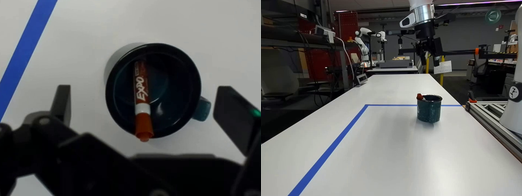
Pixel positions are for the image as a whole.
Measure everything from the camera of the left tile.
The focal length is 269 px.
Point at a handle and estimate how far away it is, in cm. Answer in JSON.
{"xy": [201, 109], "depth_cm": 31.0}
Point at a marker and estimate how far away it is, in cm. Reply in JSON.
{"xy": [142, 90], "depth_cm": 30.8}
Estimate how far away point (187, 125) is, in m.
0.389
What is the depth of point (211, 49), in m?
0.372
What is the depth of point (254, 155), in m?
0.088
